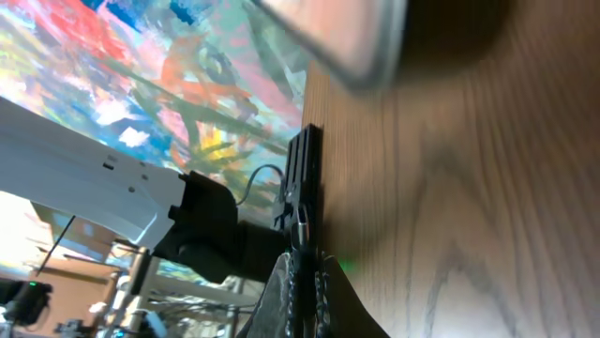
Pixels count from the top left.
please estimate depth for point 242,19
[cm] 73.8 cm
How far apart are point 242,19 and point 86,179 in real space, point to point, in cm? 62.3 cm
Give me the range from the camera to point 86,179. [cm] 23.8 cm
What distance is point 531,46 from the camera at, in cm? 22.3 cm
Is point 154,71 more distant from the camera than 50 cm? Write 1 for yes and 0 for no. 1
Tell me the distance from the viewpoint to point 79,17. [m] 0.780 m
